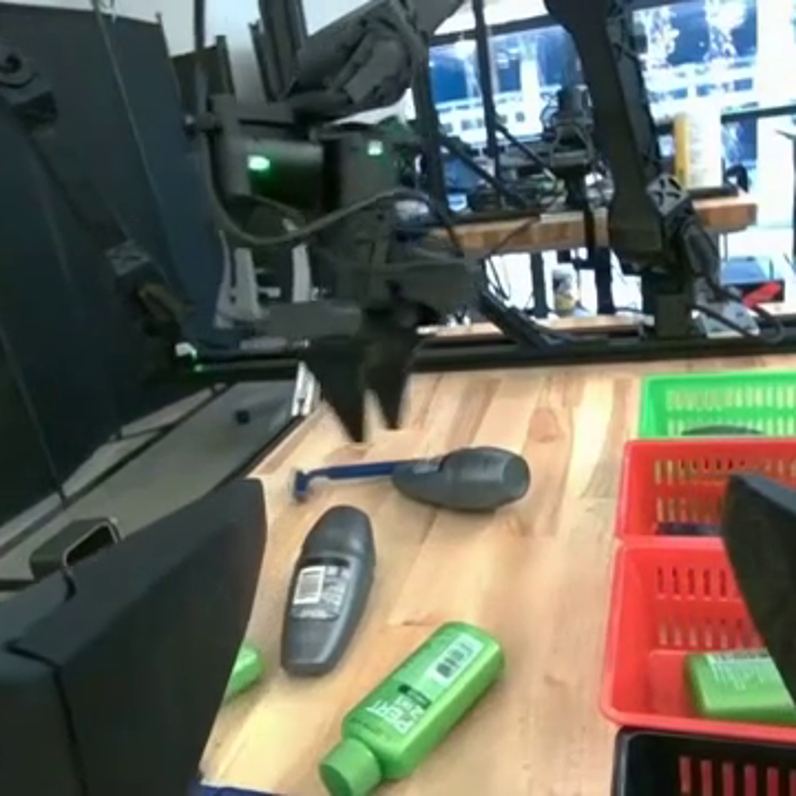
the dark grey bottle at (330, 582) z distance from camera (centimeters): 39.9
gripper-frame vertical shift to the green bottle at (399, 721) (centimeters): down by 18.2
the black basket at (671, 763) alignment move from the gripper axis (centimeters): right by 6.7; down by 14.7
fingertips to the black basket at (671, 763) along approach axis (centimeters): 8.8
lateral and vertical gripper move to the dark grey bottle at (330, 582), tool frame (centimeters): left by 7.3; down by 18.1
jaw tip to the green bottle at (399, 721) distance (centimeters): 23.3
